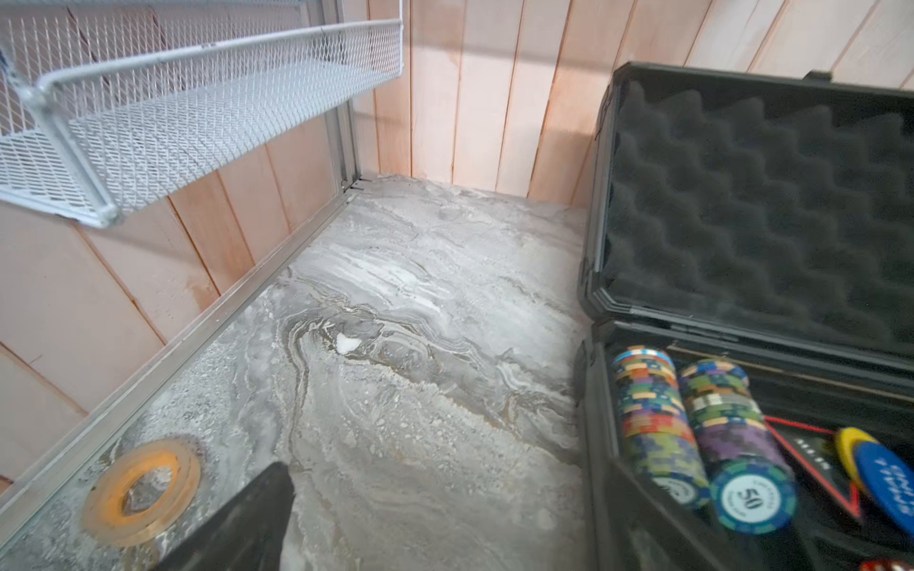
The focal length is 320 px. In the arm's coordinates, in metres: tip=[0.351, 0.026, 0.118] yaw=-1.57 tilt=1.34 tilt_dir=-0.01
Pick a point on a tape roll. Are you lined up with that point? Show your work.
Tape roll: pixel (101, 499)
Going straight down, the gripper lands at: (438, 565)
Error right in the image ≈ -0.186 m
Error up in the image ≈ 0.026 m
Image right, in the arm's axes = (cos(yaw), sin(yaw)) = (cos(-1.57), sin(-1.57)) = (0.001, -1.000)
Image up, in the arm's axes = (-sin(yaw), cos(yaw)) = (1.000, 0.001)
Move = error right × image right + error up × image up = -0.186 × (0.001, -1.000) + 0.026 × (1.000, 0.001) = (0.026, 0.186) m
Target = tip + move = (0.351, 0.026) + (0.026, 0.186) = (0.377, 0.212) m
Length of the move = √(0.026² + 0.186²) = 0.188 m
Lined up (within 0.02 m)? 0.188 ≥ 0.02, so no
